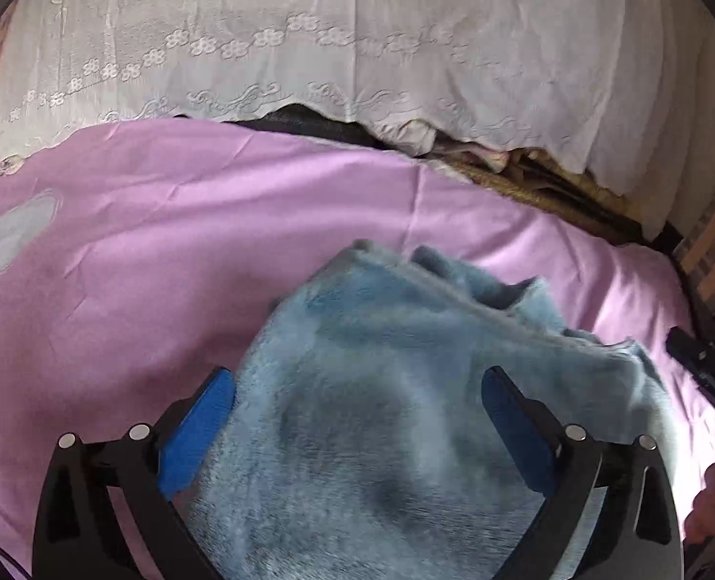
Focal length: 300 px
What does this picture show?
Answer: It shows a black gripper with blue pads positioned over a fuzzy blue cloth on a pinkish-purple sheet, with a white embroidered cloth hanging behind.
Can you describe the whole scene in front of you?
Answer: A crumpled blue, fuzzy piece of fabric lies on a pinkish-purple sheet, between the two black gripper fingers with blue pads. Behind it hangs a white curtain-like cloth with an embroidered floral border, with some dark and brownish items partly visible beneath its edge. At the right edge, part of a hand and a black object can be seen.
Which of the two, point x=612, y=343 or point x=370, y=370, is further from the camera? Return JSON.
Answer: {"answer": "point x=612, y=343"}
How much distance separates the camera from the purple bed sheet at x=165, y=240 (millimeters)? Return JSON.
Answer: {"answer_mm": 208}
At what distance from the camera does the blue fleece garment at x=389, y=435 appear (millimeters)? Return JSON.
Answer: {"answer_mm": 124}
